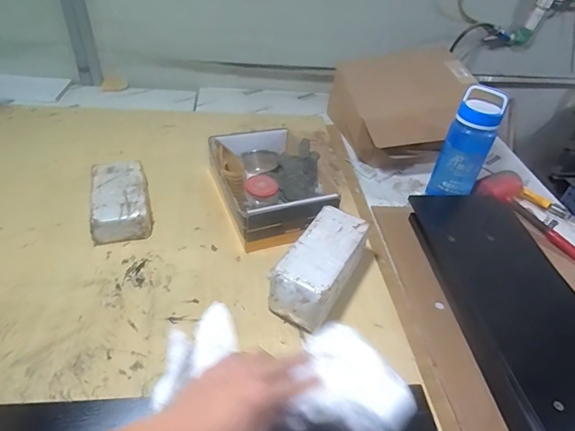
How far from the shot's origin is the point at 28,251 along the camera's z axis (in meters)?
0.775

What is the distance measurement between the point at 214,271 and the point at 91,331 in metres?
0.230

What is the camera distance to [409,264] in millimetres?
838

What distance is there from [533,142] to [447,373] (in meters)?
1.549

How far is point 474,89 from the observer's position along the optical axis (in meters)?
0.891

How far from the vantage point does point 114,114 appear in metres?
1.211

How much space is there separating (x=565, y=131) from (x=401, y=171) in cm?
110.6

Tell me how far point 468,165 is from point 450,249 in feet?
0.763

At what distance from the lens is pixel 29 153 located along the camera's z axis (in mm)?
1022

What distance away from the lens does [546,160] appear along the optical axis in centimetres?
181.8

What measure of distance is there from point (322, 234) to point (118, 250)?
411 millimetres

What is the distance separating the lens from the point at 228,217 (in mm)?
877

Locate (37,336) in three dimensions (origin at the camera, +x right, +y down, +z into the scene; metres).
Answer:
(-0.401, 0.194, 0.629)

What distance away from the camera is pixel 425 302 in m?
0.767

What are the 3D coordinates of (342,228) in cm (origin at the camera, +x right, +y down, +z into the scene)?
(10.3, 2.5, 72.5)

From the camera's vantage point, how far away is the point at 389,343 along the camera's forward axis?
0.669m

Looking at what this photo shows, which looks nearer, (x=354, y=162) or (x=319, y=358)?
(x=319, y=358)

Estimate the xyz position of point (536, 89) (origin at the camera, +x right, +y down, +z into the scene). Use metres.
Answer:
(1.015, -0.513, 1.593)

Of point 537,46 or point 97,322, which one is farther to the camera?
point 537,46

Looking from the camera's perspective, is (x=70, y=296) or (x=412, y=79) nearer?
(x=70, y=296)

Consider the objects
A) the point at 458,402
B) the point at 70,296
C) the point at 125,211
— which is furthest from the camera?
the point at 125,211

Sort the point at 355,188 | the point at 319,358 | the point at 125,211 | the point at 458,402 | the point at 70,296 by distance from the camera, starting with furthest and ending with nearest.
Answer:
the point at 355,188, the point at 125,211, the point at 70,296, the point at 458,402, the point at 319,358

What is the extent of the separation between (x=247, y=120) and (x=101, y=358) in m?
0.851
